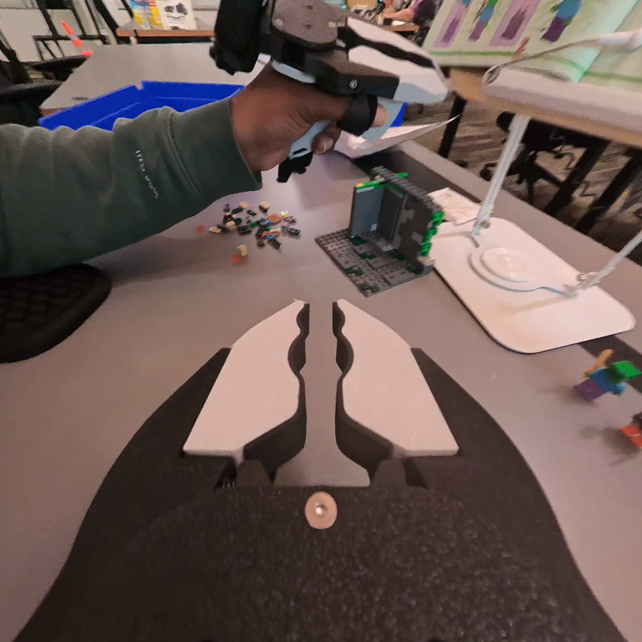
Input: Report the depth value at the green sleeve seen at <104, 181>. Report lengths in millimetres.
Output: 245 mm.
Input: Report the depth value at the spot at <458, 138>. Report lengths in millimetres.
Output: 2873 mm.
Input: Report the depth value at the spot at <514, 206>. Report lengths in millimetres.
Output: 444 mm.
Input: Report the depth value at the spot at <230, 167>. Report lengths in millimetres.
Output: 254 mm.
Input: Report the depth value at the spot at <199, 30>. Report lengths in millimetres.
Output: 2040 mm.
